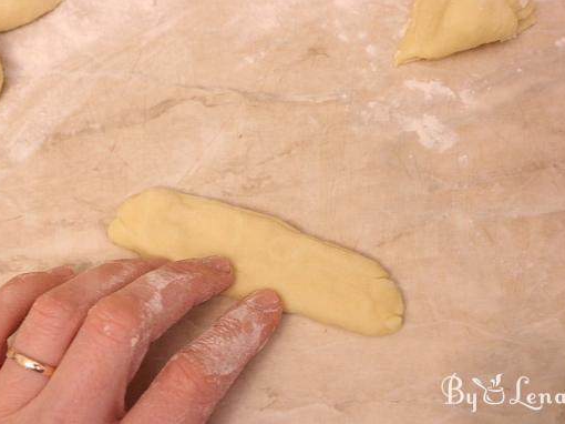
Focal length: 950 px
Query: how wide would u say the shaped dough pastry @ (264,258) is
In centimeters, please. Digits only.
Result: 3.5
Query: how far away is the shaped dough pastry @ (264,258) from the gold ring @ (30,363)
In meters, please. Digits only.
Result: 0.103
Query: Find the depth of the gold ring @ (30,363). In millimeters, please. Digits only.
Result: 355
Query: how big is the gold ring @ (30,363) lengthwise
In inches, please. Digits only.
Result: 0.7
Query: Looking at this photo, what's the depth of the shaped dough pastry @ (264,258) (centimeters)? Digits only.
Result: 39.4
